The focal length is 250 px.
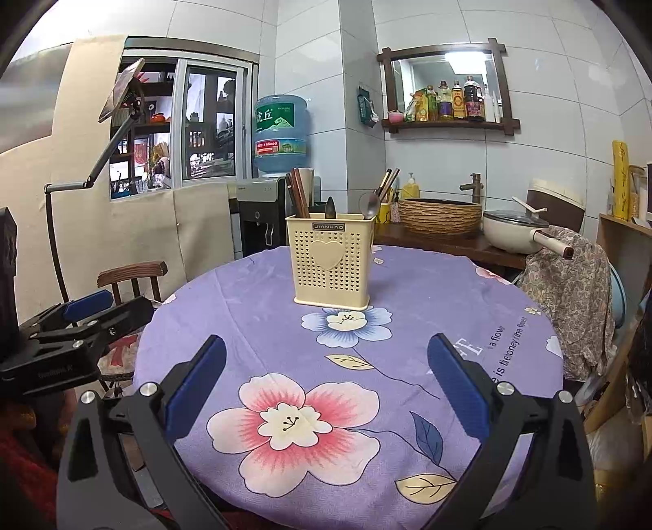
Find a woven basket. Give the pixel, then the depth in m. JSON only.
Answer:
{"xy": [440, 214], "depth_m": 0.872}

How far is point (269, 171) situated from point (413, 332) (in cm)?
103.4

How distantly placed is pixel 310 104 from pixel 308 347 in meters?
1.234

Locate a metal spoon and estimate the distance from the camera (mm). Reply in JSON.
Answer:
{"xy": [369, 206], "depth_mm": 401}

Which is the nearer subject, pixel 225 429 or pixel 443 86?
pixel 225 429

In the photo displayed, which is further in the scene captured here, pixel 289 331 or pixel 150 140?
pixel 150 140

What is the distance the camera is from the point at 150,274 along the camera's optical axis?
652mm

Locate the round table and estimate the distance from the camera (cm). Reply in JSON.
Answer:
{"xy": [428, 294], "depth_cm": 46.4}

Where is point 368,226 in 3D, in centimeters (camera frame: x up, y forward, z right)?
(5.6, 37.8, 6.7)

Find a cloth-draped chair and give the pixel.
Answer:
[571,285]

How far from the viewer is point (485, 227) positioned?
0.793m

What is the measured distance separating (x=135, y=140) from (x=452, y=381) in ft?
4.827

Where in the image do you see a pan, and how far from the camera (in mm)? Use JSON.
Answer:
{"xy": [518, 232], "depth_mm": 656}

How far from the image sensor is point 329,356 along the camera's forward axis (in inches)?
12.24

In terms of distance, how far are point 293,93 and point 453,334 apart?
4.595ft

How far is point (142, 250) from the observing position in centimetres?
88.3

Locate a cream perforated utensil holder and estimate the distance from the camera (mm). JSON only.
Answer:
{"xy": [331, 263], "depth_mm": 414}

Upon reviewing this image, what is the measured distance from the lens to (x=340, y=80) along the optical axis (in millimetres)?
980

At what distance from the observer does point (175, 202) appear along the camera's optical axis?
978mm

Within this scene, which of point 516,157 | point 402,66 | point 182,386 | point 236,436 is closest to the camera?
point 182,386

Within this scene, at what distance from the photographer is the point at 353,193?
1.190 m

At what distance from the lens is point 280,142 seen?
3.401 feet

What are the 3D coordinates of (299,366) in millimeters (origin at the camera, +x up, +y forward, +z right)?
(-129, 292, -32)
